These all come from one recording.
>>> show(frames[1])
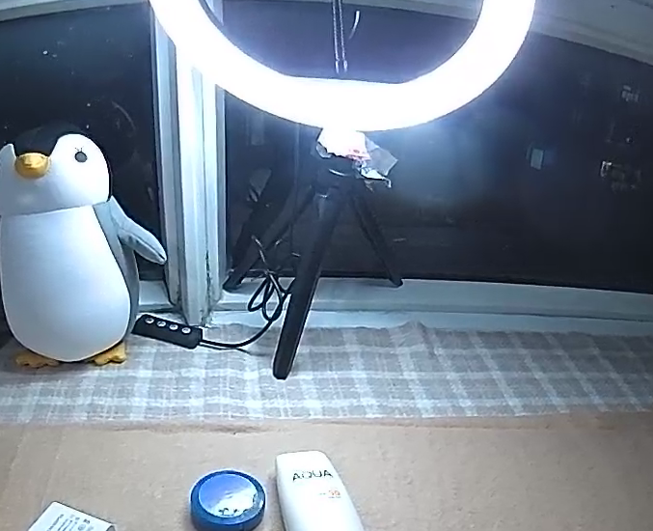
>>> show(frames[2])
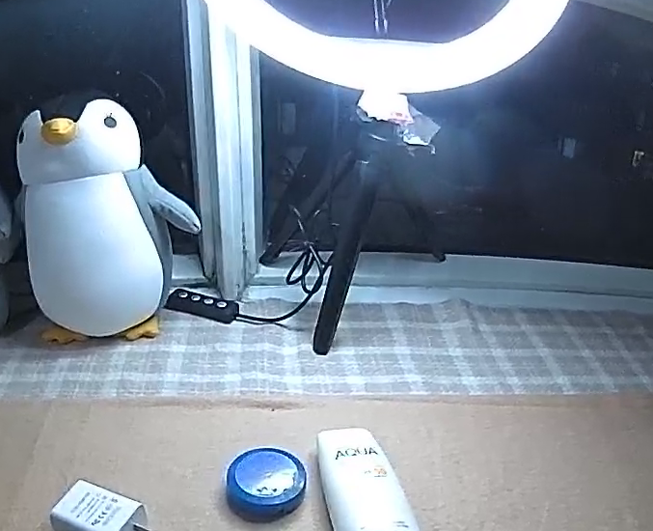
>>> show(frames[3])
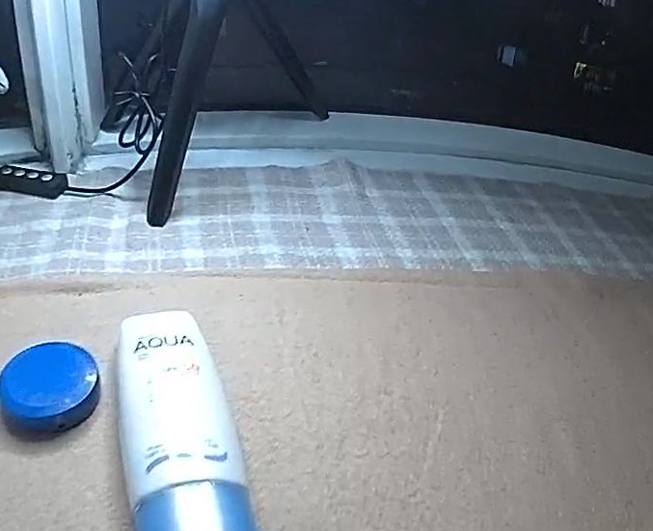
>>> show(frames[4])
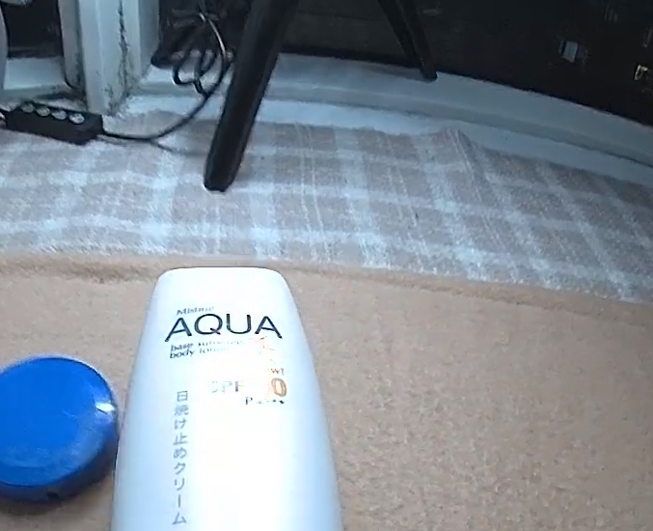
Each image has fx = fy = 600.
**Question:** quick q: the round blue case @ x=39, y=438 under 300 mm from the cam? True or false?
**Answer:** true

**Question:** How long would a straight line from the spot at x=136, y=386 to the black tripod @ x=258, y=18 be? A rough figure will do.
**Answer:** 203 mm

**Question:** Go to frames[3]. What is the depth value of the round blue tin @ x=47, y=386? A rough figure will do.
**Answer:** 242 mm

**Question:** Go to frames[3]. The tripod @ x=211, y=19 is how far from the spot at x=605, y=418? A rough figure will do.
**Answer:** 324 mm

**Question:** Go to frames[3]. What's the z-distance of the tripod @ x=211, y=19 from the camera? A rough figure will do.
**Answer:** 352 mm

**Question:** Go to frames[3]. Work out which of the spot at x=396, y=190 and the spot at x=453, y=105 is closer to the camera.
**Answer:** the spot at x=396, y=190

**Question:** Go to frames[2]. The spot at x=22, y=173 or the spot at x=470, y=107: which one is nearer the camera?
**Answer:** the spot at x=22, y=173

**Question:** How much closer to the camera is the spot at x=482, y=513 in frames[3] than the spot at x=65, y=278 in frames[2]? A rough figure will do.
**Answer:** 215 mm

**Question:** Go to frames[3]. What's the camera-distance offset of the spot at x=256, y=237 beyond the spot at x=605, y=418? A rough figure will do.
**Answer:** 93 mm

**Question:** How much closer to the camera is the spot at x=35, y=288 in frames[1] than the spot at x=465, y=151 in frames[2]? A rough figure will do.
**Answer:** 133 mm

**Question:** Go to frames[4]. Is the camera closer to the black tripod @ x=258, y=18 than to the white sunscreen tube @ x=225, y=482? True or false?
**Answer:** false

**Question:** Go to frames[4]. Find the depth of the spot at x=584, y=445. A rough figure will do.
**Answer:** 198 mm

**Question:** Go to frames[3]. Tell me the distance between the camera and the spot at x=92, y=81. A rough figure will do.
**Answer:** 430 mm

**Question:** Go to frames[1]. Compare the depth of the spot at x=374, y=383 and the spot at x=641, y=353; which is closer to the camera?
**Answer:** the spot at x=374, y=383

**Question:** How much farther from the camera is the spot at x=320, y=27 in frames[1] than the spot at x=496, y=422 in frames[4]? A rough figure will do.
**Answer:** 315 mm

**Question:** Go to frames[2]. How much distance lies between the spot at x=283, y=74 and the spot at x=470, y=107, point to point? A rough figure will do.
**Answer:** 184 mm

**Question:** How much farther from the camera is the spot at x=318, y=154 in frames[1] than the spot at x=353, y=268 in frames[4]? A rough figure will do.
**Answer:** 232 mm

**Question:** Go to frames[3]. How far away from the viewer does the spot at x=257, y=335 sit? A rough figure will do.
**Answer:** 304 mm

